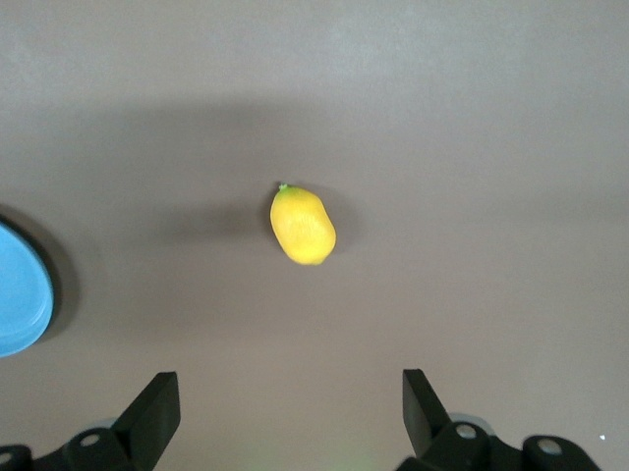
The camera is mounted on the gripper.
**Question:** Between the surface at [588, 284] and the surface at [124, 25], what's closest to the camera?
**Answer:** Measured from the camera, the closer of the surface at [588, 284] and the surface at [124, 25] is the surface at [124, 25].

**Question:** Guess how far the surface at [45, 102] is from the lens. In m, please.
**Answer:** In camera coordinates, the surface at [45, 102] has a depth of 0.382 m.

**Question:** Please compute the straight-line distance between the surface at [265, 315] and the surface at [45, 102]. In m, please.
**Answer:** Between the surface at [265, 315] and the surface at [45, 102], the distance is 0.332 m.

**Question:** The surface at [124, 25] and the surface at [510, 185]: distance in m?
**Answer:** The segment joining the surface at [124, 25] and the surface at [510, 185] has a length of 0.432 m.

**Question:** how far away is the surface at [152, 57] from the camera in this shot
In m, please.
**Answer:** Judging by eye, the surface at [152, 57] is 0.369 m from the camera.

**Question:** depth from camera for the surface at [571, 355]
In m, please.
**Answer:** The distance from the camera to the surface at [571, 355] is 0.520 m.

